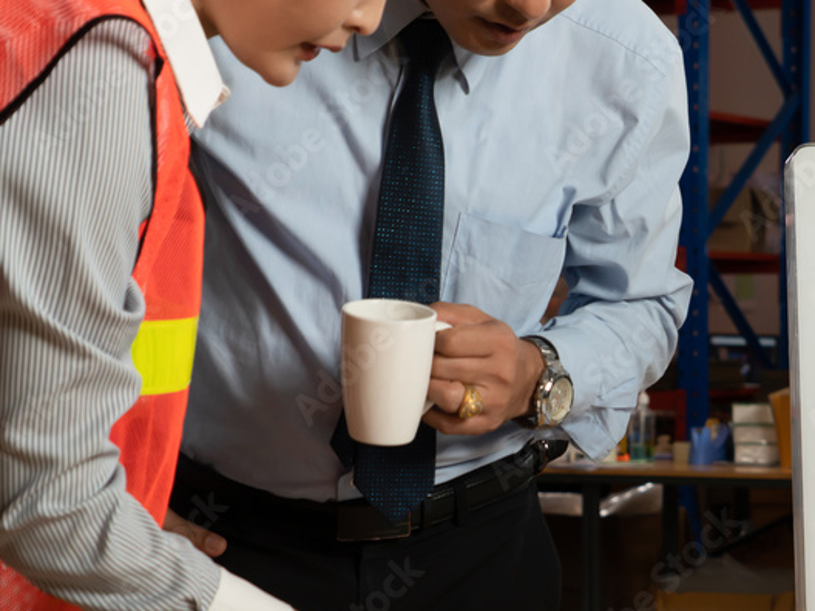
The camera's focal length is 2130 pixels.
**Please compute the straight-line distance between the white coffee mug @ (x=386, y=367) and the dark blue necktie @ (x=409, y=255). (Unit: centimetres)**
22.9 cm

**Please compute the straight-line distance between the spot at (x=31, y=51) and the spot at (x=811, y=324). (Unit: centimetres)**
68.0 cm

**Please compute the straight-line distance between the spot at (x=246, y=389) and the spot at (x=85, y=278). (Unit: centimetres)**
50.2 cm

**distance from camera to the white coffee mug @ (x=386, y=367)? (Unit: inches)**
59.5 in

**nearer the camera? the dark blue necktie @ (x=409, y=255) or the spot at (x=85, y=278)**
the spot at (x=85, y=278)

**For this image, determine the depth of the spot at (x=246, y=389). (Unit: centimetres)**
173.4 cm

